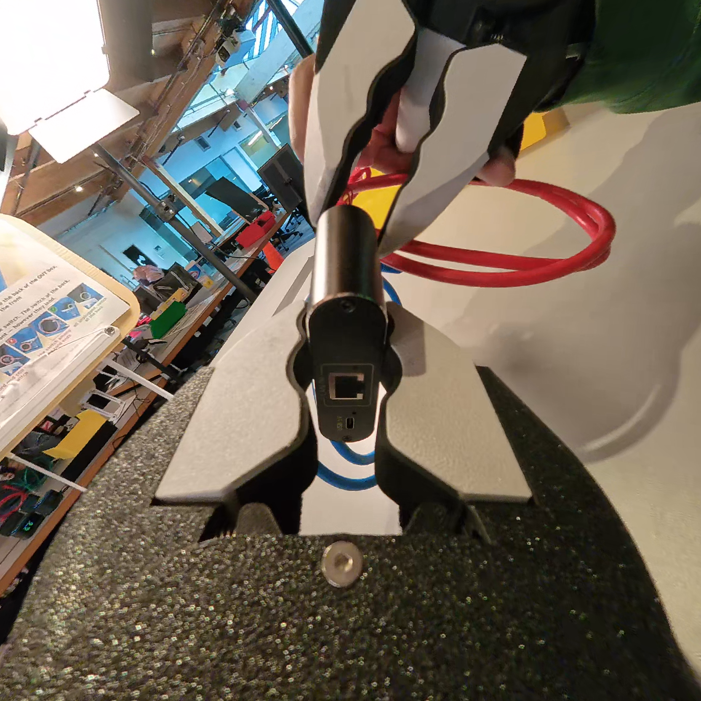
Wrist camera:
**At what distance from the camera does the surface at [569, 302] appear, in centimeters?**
Estimated at 22.1 centimeters.

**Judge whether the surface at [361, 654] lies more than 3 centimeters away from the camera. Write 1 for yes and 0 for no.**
1

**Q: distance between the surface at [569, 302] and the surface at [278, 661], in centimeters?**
The distance is about 24.3 centimeters.

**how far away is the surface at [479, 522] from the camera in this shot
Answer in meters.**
The surface at [479, 522] sits about 0.061 meters away.

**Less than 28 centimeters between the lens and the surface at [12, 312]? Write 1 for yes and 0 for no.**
0

